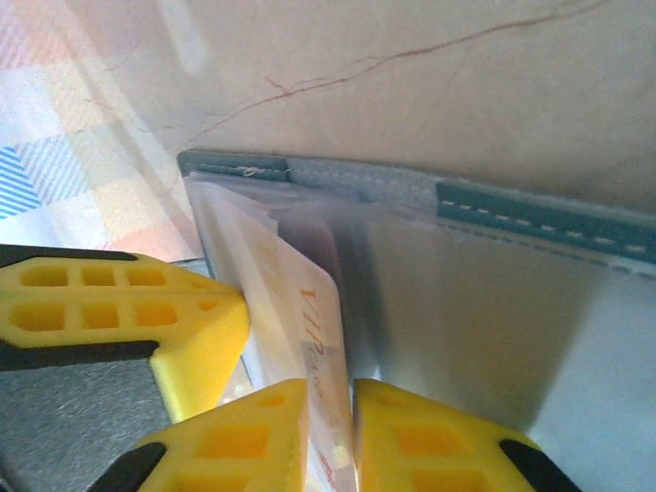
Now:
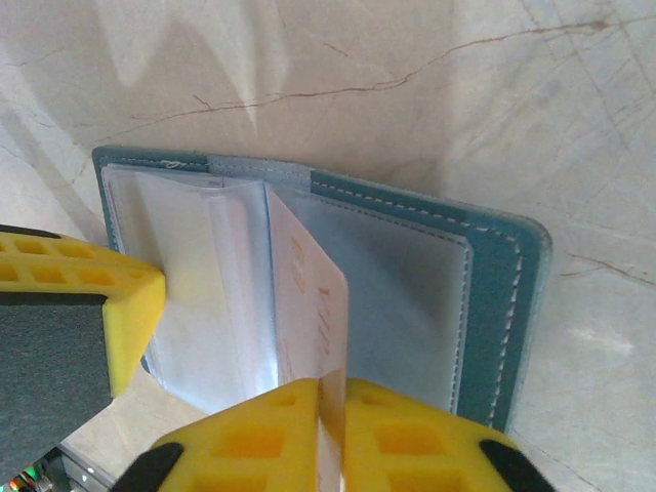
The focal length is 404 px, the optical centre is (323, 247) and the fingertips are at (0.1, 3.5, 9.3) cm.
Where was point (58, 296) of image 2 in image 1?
[100, 348]
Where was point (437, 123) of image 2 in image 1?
out of view
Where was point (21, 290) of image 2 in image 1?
[58, 344]
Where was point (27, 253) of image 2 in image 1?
[89, 286]
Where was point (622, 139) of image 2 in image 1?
out of view
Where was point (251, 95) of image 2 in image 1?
[335, 66]
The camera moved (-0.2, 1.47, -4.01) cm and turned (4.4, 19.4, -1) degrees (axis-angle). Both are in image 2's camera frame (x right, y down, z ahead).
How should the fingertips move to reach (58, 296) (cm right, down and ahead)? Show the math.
Same point in image 1: (100, 348)
Lens distortion: small
With the camera's turn undone = (100, 348) rotated by (-4.4, -19.4, 1) degrees = (-145, 414)
Shift in x = -145 - 58 = -203 px
Pixels from centre = -145 - 323 = -468 px
Depth = (focal length × move right - pixels from centre × move ahead) / shift = (404 × (-0.2) - (-468) × (-4.01)) / (-203) = (-80.8 - 1876.68) / (-203) = -1957.48 / (-203) = 9.6 cm
Right of the camera = (x - centre x) × depth / focal length = (58 - 323) × 9.6 / 404 = -6.3 cm
Down from the camera = (y - centre y) × depth / focal length = (296 - 247) × 9.6 / 404 = 1.2 cm
Offset = (right, down, depth) - fingertips = (-6.3, 1.2, 9.6) - (0.1, 3.5, 9.3) = (-6.4, -2.3, 0.3) cm
Between the fingers? no
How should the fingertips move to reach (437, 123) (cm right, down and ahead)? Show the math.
Same point in image 1: out of view, so can't triangulate
Estimated depth ≈ 9.0 cm
Right of the camera = (x - centre x) × depth / focal length = (437 - 323) × 9.0 / 404 = 2.5 cm
Down from the camera = (y - centre y) × depth / focal length = (123 - 247) × 9.0 / 404 = -2.8 cm
Offset = (right, down, depth) - fingertips = (2.5, -2.8, 9.0) - (0.1, 3.5, 9.3) = (2.4, -6.3, -0.3) cm
Between the fingers? no
